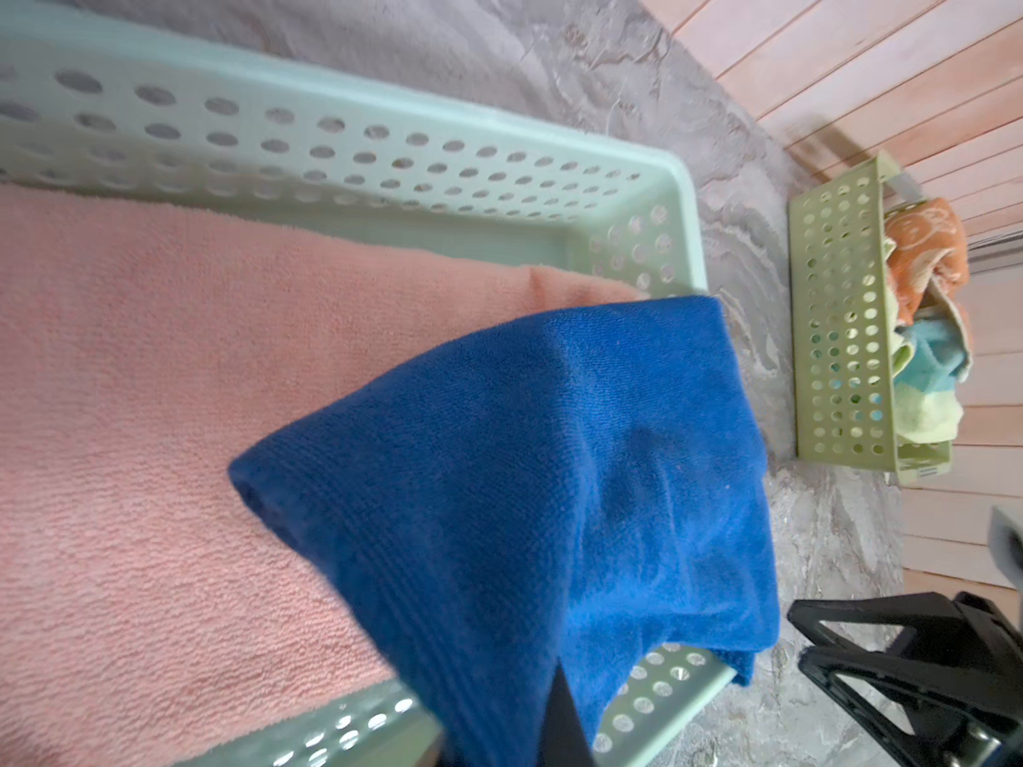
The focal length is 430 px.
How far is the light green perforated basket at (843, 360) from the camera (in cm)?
39.5
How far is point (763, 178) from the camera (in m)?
0.44
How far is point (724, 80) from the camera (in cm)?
41.1
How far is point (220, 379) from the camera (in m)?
0.15
